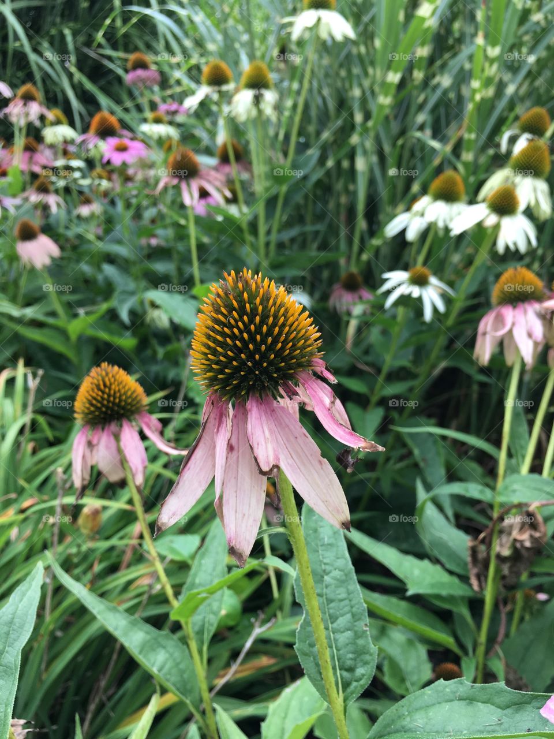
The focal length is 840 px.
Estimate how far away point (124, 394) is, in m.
0.413
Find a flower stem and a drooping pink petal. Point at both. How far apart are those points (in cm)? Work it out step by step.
Flower stem: at (493, 549), depth ≈ 44.4 cm
Drooping pink petal: at (242, 490), depth ≈ 27.6 cm
Offset across the image ≈ 13.8 cm
Depth offset = 44.4 - 27.6 = 16.8 cm
Total distance = √(offset across the image² + depth offset²) = √(13.8² + 16.8²) = 21.7 cm
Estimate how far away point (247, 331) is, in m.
0.297
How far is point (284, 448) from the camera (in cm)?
27.8
